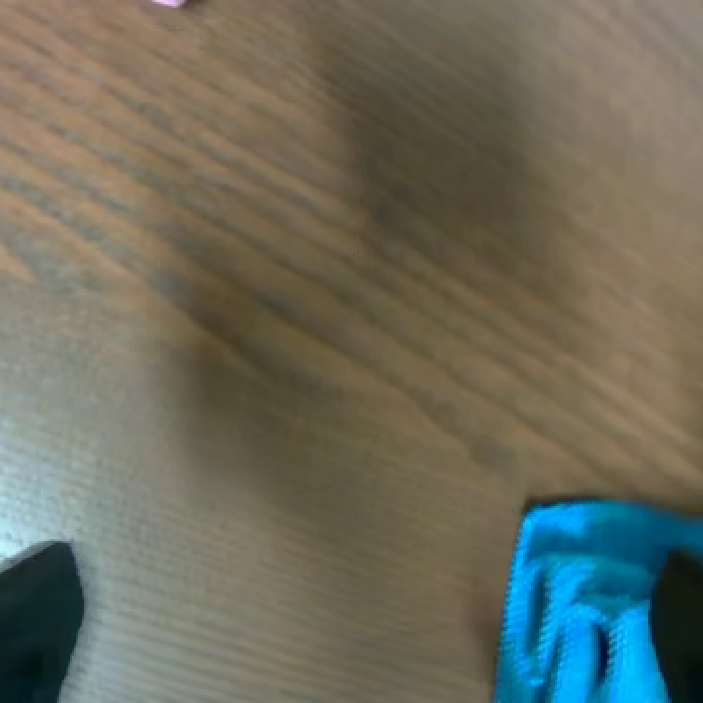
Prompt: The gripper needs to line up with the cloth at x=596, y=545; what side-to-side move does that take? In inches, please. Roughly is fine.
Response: 4 inches to the right

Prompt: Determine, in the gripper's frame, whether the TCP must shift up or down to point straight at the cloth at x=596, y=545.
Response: down

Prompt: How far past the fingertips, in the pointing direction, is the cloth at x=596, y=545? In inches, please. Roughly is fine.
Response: around 5 inches

